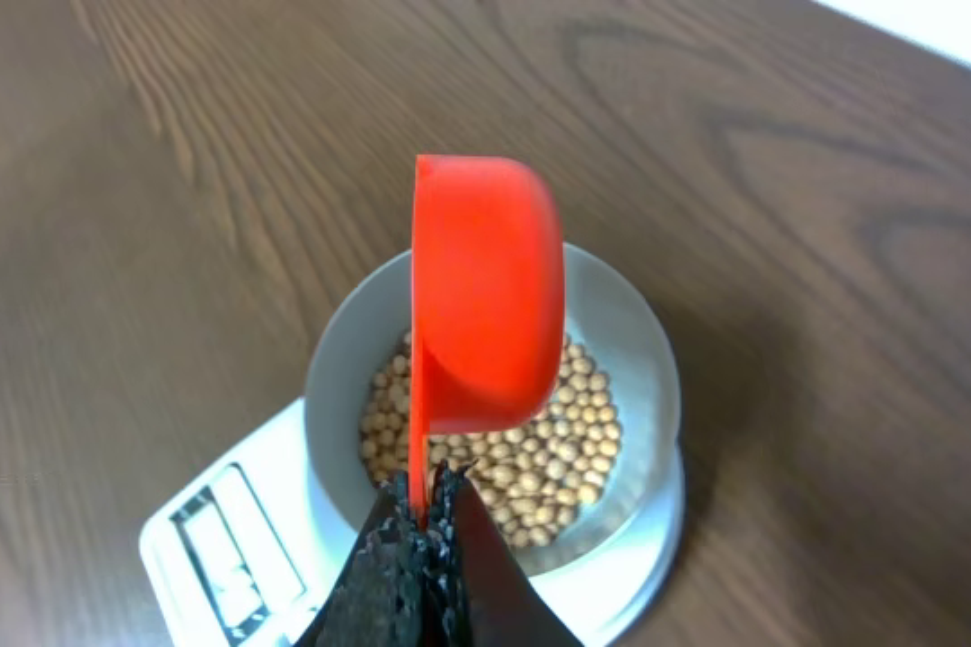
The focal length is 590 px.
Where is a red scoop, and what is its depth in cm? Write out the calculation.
Pixel: (484, 223)
Edges: (412, 335), (561, 338)
Size in pixels = sqrt((561 - 412)^2 + (338 - 335)^2) = 149 px
True size ≈ 2.6 cm
Depth = focal length * true size / size in pixels = 590 * 2.6 / 149 = 10.3 cm
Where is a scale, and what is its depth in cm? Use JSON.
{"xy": [245, 541], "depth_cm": 25.1}
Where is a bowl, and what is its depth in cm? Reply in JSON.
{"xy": [608, 317], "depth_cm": 20.3}
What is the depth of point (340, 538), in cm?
22.4
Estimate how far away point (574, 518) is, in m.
0.20
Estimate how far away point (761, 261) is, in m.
0.27
